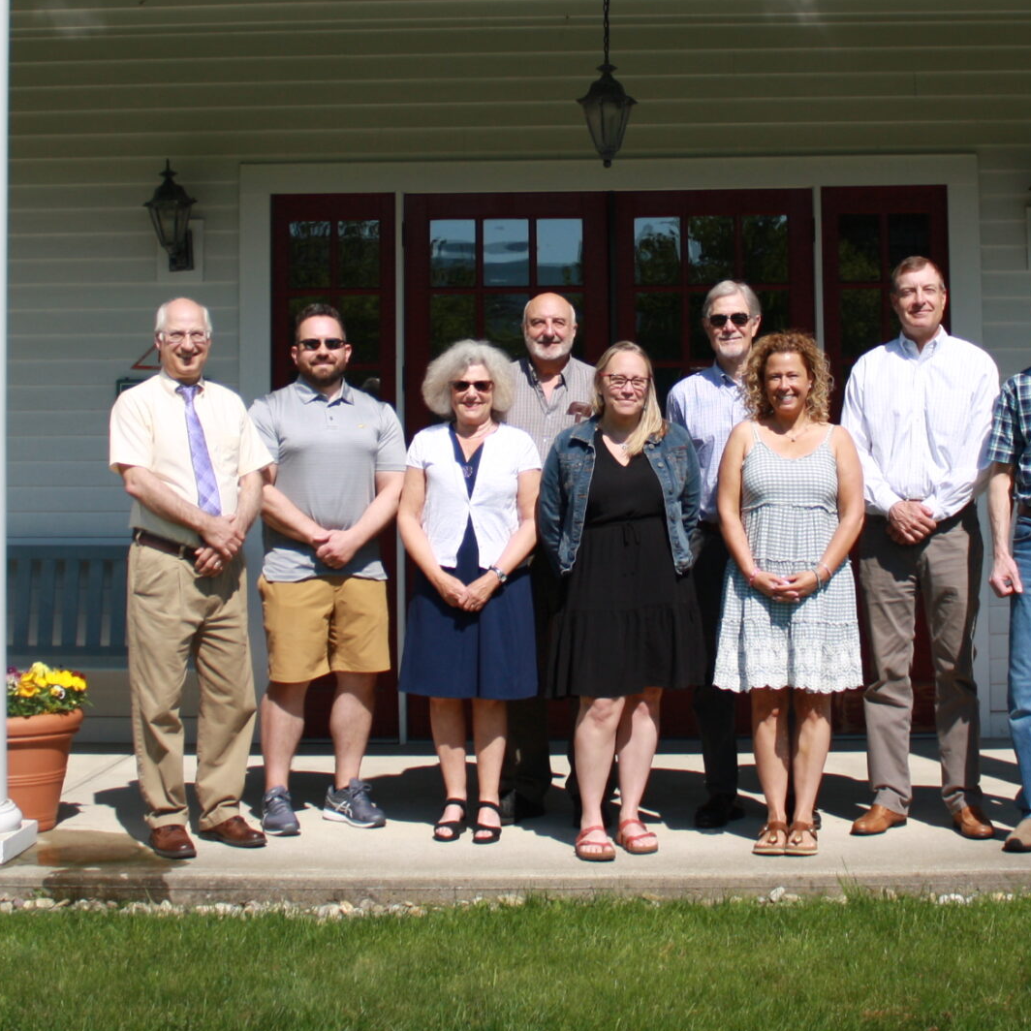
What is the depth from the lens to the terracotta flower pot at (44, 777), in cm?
523.4
